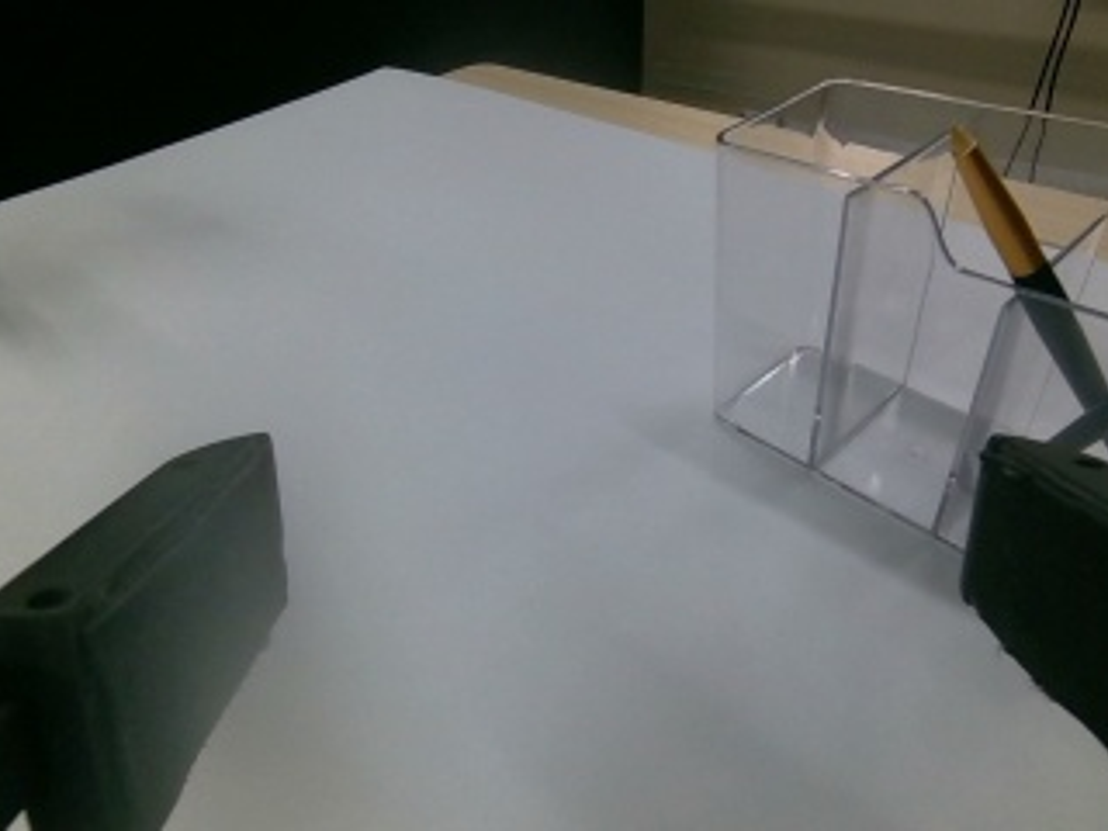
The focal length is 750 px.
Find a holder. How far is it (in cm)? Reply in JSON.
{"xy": [884, 361], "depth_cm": 19.7}
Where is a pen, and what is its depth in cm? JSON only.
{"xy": [1054, 320], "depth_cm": 15.7}
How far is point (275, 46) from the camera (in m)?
0.878
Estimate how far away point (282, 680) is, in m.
0.207
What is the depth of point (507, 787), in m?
0.177
